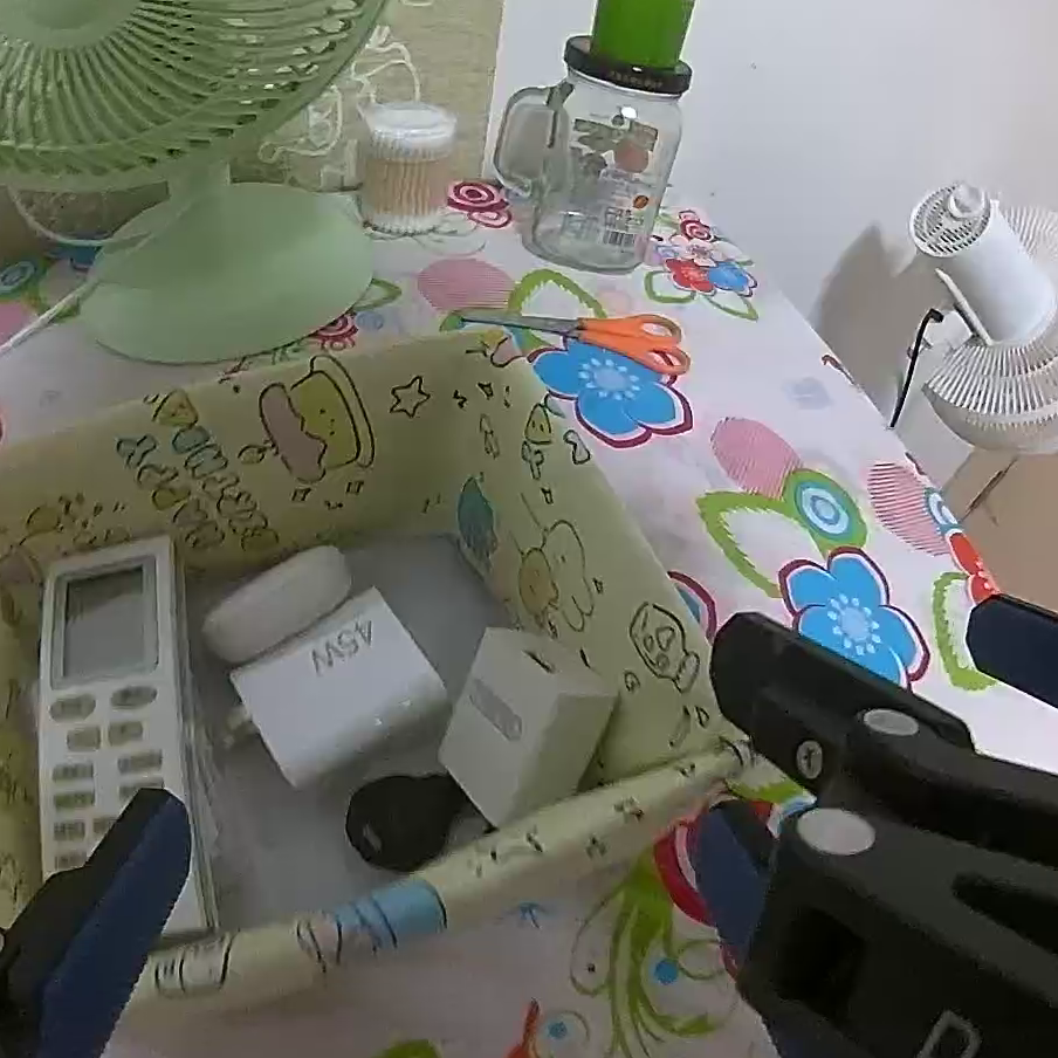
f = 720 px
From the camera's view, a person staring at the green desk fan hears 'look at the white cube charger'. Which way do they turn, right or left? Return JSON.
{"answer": "right"}

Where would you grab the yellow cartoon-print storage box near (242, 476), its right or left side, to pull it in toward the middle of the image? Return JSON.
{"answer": "right"}

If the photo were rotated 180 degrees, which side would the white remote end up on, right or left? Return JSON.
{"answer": "right"}

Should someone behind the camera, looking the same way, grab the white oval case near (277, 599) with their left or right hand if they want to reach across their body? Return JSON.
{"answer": "right"}

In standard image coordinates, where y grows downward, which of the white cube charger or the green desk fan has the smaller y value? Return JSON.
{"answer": "the green desk fan"}

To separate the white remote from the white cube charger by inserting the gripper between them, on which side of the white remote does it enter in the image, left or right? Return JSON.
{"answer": "right"}

